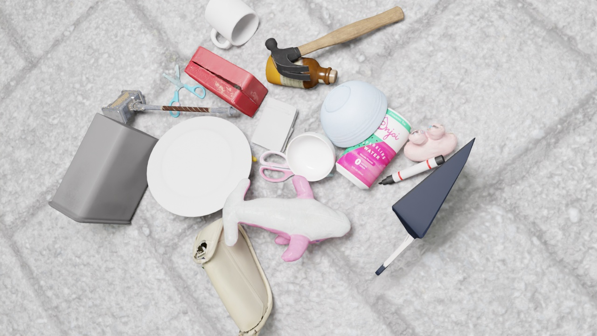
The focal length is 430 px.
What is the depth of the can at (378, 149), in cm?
89.8
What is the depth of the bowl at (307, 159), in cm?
91.7
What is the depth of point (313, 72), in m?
0.932
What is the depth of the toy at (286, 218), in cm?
90.0
